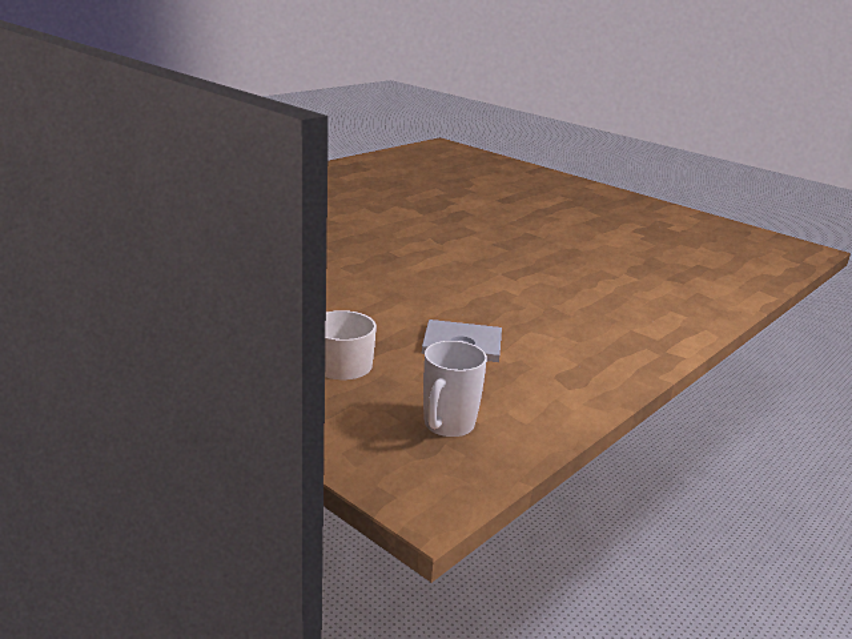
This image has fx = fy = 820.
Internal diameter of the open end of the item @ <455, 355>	6.8 centimeters
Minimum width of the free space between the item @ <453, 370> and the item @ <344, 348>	11.1 centimeters
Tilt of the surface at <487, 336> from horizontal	0°
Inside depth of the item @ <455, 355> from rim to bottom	9.0 centimeters
